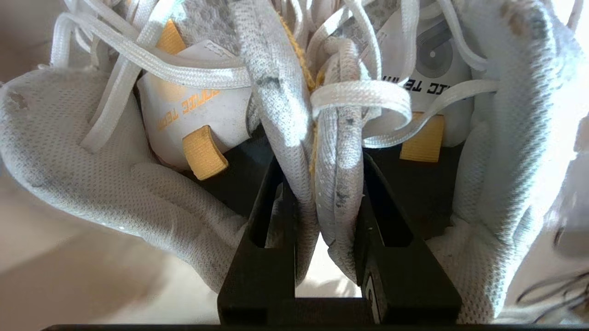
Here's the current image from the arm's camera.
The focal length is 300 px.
point (x=41, y=36) camera range (m) ... 0.22
camera-to-point (x=17, y=226) distance (m) ... 0.33
more remote of point (x=44, y=211) and point (x=188, y=276) ... point (x=188, y=276)
point (x=114, y=243) depth (from camera) (m) ... 0.37
farther of point (x=27, y=296) and point (x=20, y=25) ... point (x=27, y=296)
real distance point (x=27, y=296) to point (x=20, y=25) (m) ... 0.38
